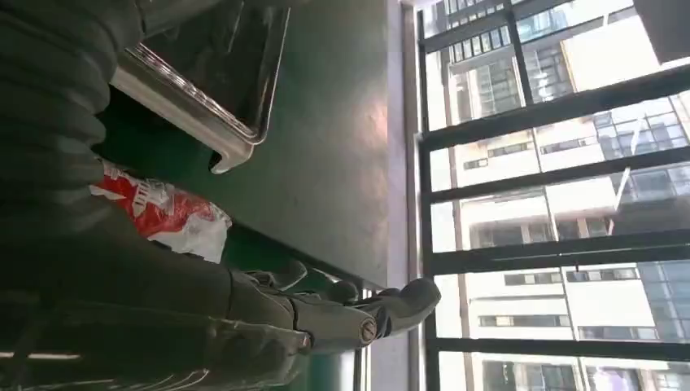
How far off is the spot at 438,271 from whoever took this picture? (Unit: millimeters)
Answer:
2817 millimeters
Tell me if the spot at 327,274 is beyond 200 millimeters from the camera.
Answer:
yep
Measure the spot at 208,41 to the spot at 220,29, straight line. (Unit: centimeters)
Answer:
2 centimeters
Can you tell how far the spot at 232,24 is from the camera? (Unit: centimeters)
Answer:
28 centimeters
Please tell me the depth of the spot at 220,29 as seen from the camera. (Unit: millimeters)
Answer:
274 millimeters
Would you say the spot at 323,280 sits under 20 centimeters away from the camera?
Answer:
nope
